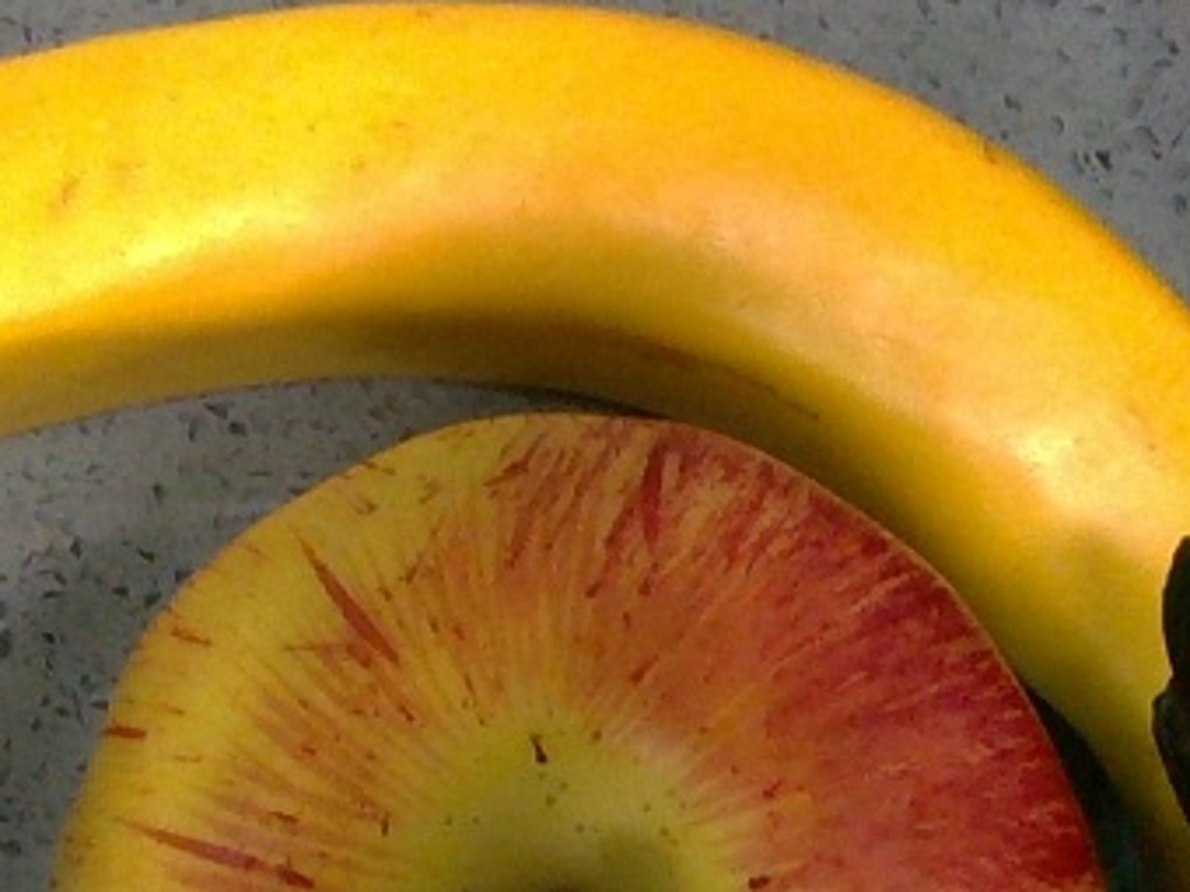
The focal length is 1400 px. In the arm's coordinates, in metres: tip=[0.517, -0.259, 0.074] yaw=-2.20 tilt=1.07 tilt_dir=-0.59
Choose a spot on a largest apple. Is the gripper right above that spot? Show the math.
Largest apple: at (561, 757)
Going straight down, the gripper lands at: (548, 566)
Offset right in the picture ~ 0.000 m
Offset up in the picture ~ -0.017 m
Picture right, in the arm's axes = (cos(yaw), sin(yaw)) = (cos(-2.20), sin(-2.20)) = (-0.589, -0.808)
Picture up, in the arm's axes = (-sin(yaw), cos(yaw)) = (0.808, -0.589)
Move = offset right * picture right + offset up * picture up = 0.000 * (-0.589, -0.808) + (-0.017) * (0.808, -0.589) = (-0.014, 0.010) m
Target = tip + move = (0.517, -0.259) + (-0.014, 0.010) = (0.503, -0.249) m
Length of the move = sqrt((-0.014)**2 + 0.010**2) = 0.017 m
Lined up (within 0.02 m)? 0.017 < 0.02, so yes
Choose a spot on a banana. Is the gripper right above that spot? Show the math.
Banana: at (649, 215)
Going straight down, the gripper lands at: (548, 566)
Offset right in the picture ~ 0.011 m
Offset up in the picture ~ 0.036 m
Picture right, in the arm's axes = (cos(yaw), sin(yaw)) = (cos(-2.20), sin(-2.20)) = (-0.589, -0.808)
Picture up, in the arm's axes = (-sin(yaw), cos(yaw)) = (0.808, -0.589)
Move = offset right * picture right + offset up * picture up = 0.011 * (-0.589, -0.808) + 0.036 * (0.808, -0.589) = (0.023, -0.030) m
Target = tip + move = (0.517, -0.259) + (0.023, -0.030) = (0.540, -0.289) m
Length of the move = sqrt(0.023**2 + (-0.030)**2) = 0.038 m
Lined up (within 0.02 m)? 0.038 >= 0.02, so no
